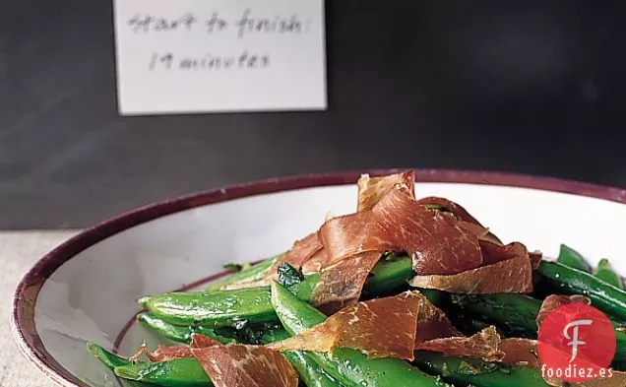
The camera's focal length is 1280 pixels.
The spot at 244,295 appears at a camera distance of 38.5cm.
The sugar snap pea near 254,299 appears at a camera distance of 38.2cm.
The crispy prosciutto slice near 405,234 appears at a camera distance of 37.9cm.
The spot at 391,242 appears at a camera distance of 37.9cm.
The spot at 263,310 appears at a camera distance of 37.8cm.
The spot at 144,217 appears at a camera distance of 45.8cm.
